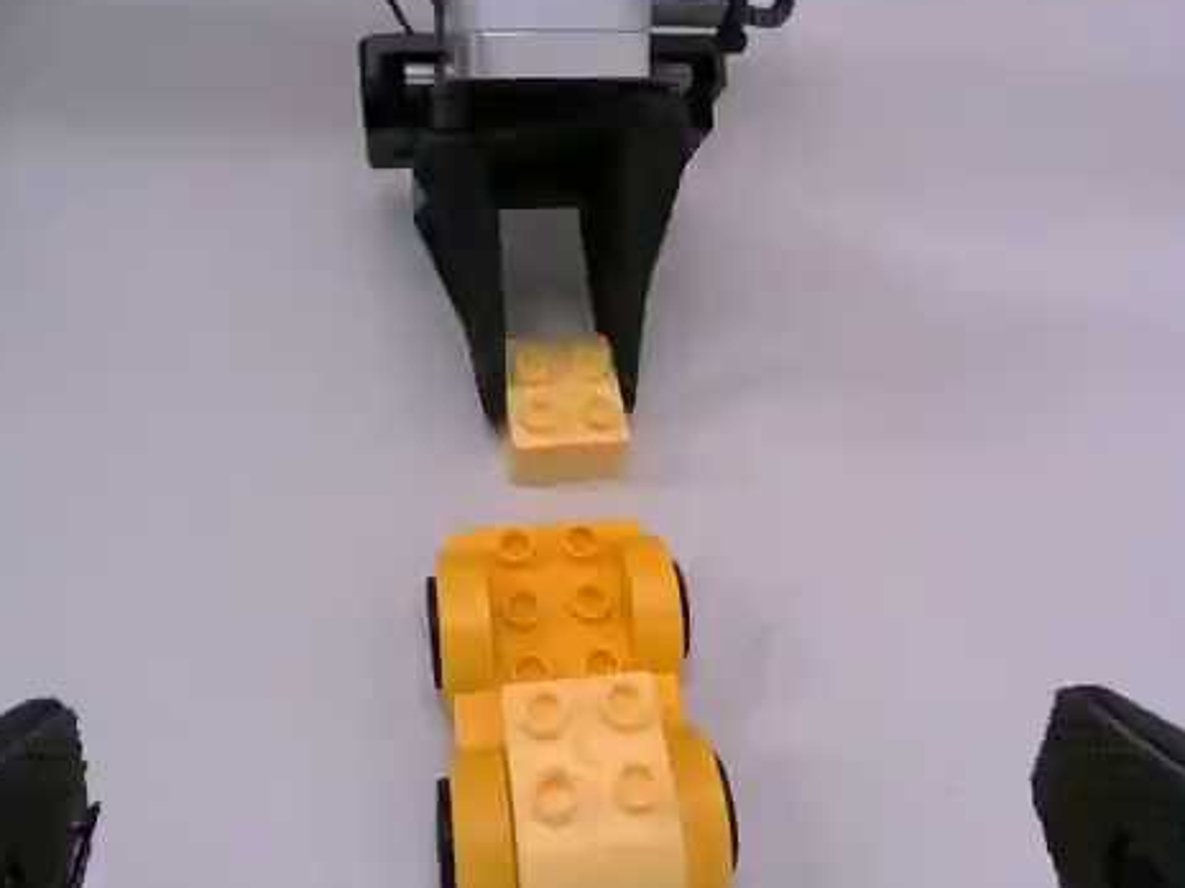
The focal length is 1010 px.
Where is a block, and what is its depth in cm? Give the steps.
Position in the image: (565, 404)
Endpoints: (561, 342), (570, 480)
Apparent span = √((570 − 561)² + (480 − 342)²) = 138 px
Real span ≈ 4.0 cm
Distance from the camera = focal length × real span / apparent span = 1010 × 4.0 / 138 = 29.3 cm
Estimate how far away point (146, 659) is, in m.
0.244
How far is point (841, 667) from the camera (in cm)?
25.6
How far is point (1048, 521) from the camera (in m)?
0.287
